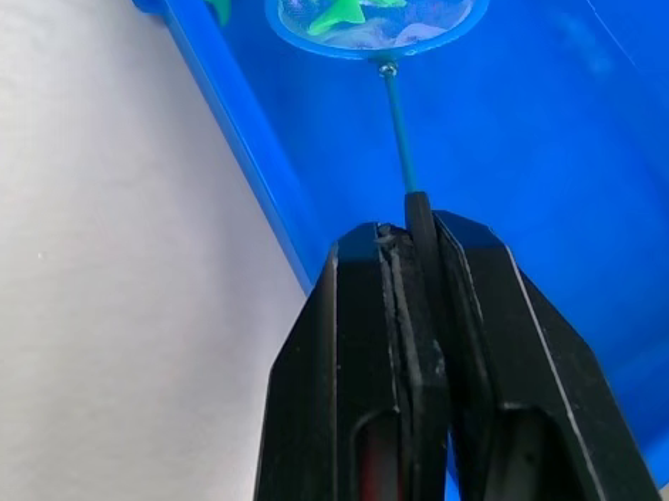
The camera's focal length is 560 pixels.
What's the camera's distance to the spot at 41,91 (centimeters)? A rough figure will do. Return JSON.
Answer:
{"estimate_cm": 24}
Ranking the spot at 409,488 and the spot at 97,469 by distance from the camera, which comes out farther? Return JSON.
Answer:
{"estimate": "spot at 97,469"}
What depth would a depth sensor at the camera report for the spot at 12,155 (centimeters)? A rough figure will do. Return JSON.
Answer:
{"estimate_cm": 23}
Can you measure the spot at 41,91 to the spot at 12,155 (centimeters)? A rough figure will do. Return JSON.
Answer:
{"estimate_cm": 3}
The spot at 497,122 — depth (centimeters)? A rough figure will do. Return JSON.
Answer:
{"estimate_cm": 24}
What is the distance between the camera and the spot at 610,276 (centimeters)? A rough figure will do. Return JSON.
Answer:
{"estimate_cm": 23}
